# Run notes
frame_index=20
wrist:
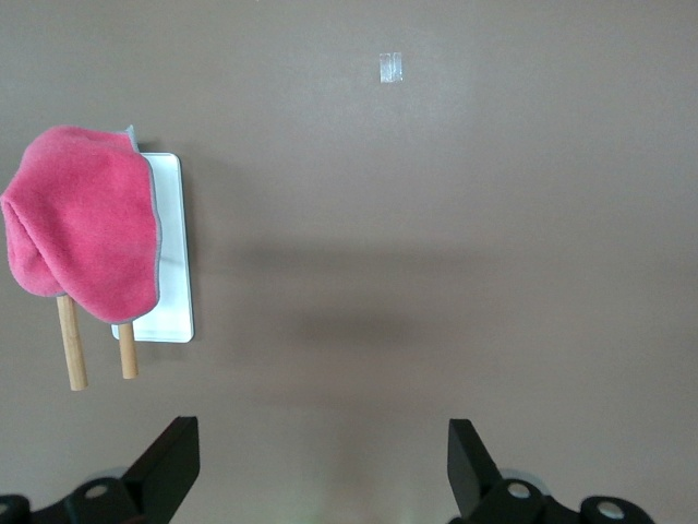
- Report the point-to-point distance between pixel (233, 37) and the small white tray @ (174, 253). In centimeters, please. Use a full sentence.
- distance from pixel (233, 37) to the small white tray @ (174, 253) is roughly 25.9 centimeters
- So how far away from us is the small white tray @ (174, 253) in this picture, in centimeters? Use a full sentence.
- In camera coordinates, the small white tray @ (174, 253) has a depth of 52.2 centimeters.
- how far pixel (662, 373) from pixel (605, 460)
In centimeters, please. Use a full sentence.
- From pixel (662, 373) to pixel (605, 460) it is 14.2 centimeters.
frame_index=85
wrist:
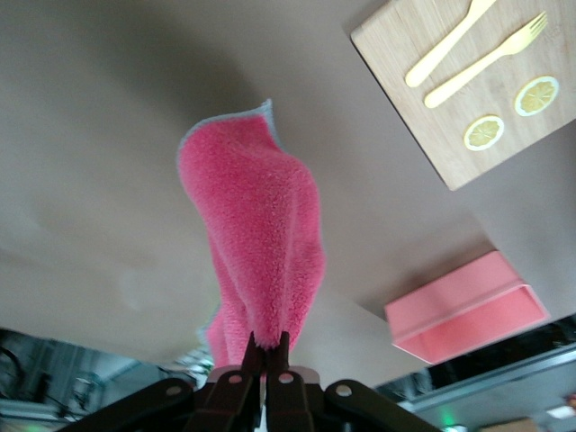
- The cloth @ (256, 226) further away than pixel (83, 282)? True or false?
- False
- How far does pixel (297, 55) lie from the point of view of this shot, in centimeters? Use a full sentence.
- Along the camera's viewing axis, pixel (297, 55) is 41.6 centimeters out.
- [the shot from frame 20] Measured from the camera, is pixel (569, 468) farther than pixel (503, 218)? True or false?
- True
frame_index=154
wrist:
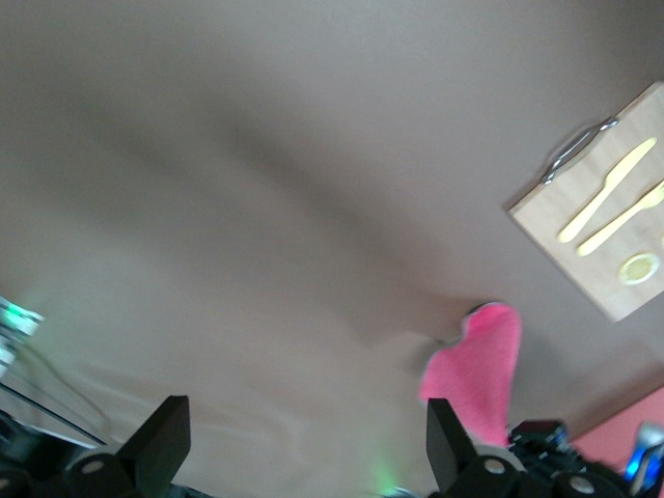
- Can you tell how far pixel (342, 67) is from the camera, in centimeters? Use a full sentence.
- The distance between the camera and pixel (342, 67) comes out to 46.8 centimeters.
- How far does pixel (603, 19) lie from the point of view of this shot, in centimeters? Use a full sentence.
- The camera sees pixel (603, 19) at a depth of 46.3 centimeters.
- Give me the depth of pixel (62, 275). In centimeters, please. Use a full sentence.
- The estimated depth of pixel (62, 275) from the camera is 58.1 centimeters.
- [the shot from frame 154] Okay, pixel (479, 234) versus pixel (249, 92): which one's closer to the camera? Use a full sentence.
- In the depth comparison of pixel (479, 234) and pixel (249, 92), the closer one is pixel (249, 92).
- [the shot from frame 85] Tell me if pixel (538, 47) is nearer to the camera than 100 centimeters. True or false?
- True
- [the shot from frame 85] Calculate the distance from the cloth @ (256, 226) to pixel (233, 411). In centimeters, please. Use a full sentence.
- Pixel (233, 411) lies at a distance from the cloth @ (256, 226) of about 8.5 centimeters.
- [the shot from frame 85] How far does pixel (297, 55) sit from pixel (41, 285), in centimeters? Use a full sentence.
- The estimated distance from pixel (297, 55) to pixel (41, 285) is 62.5 centimeters.
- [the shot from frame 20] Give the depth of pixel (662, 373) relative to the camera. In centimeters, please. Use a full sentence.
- From where the picture was taken, pixel (662, 373) is about 54.3 centimeters away.
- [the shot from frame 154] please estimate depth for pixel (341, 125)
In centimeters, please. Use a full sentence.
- The z-distance from the camera to pixel (341, 125) is 50.3 centimeters.
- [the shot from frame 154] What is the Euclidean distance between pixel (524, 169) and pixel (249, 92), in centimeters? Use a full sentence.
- Taking depth into account, pixel (524, 169) and pixel (249, 92) are 38.1 centimeters apart.
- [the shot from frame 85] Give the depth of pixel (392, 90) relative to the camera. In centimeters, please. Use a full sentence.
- The distance between the lens and pixel (392, 90) is 46.3 centimeters.
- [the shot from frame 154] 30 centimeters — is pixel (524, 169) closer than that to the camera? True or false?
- False
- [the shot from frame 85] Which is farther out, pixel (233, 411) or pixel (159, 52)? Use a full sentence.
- Between pixel (233, 411) and pixel (159, 52), the object deeper in the scene is pixel (159, 52).
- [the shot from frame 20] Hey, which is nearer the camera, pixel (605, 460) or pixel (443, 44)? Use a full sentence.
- Of pixel (605, 460) and pixel (443, 44), the one in front from the camera's view is pixel (443, 44).
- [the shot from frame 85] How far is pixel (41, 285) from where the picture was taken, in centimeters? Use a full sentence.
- Seen from the camera, pixel (41, 285) lies at a depth of 65.5 centimeters.
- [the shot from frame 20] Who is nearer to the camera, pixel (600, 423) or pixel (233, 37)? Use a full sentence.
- Of pixel (600, 423) and pixel (233, 37), the lower depth value goes to pixel (233, 37).
